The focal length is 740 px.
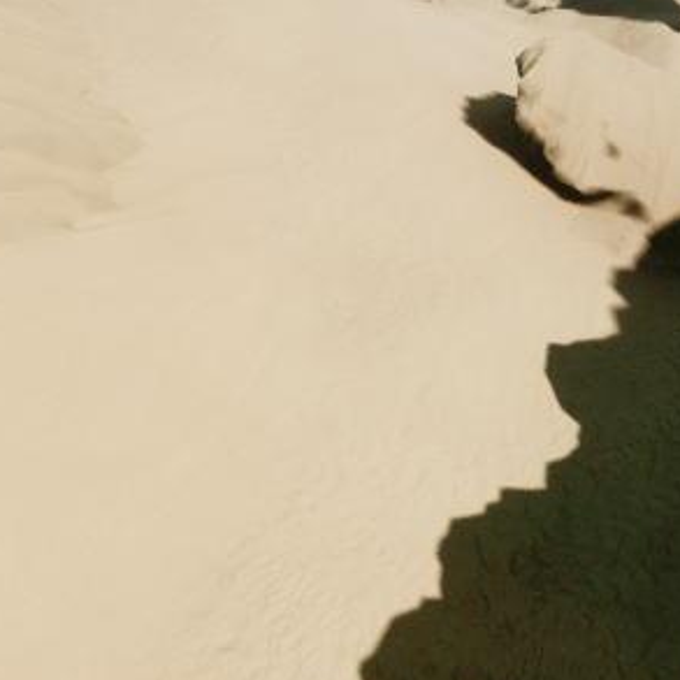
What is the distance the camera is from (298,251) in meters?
19.1

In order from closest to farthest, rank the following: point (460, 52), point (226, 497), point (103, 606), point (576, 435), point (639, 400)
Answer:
point (103, 606) < point (226, 497) < point (576, 435) < point (639, 400) < point (460, 52)

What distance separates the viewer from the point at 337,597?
1250 cm

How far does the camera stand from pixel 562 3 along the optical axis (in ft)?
178

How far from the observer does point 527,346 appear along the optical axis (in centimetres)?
1871

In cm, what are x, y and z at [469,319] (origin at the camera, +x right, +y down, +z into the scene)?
(340, -56, 1878)

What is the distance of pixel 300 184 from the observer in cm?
2113

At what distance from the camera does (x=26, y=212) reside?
1438 centimetres

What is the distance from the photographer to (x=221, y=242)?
1829 centimetres

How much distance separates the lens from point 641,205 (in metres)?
24.7

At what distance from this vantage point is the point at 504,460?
1578 cm

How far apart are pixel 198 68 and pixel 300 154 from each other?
566 centimetres

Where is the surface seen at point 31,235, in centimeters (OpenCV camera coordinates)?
(-547, -195, 1436)

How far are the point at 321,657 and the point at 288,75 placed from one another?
20.6 meters

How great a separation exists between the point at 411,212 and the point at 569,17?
4012cm

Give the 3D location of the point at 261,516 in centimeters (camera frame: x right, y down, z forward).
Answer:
(-128, 304, 1353)

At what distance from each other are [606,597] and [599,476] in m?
3.00

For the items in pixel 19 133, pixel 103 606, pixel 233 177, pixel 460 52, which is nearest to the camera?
pixel 103 606

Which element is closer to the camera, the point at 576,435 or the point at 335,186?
the point at 576,435

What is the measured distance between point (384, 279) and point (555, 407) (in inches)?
213

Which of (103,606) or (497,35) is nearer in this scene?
(103,606)

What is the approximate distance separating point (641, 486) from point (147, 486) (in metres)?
9.96

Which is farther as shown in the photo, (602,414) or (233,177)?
(233,177)
